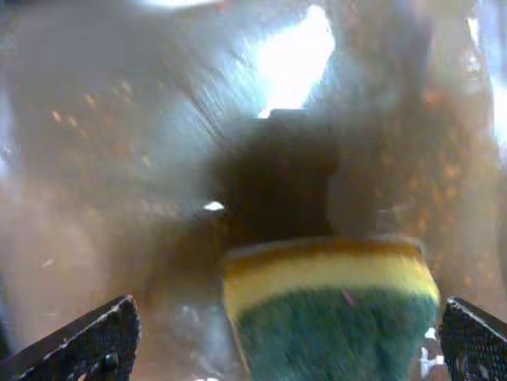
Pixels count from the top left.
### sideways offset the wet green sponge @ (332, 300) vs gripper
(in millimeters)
Right by 12 millimeters

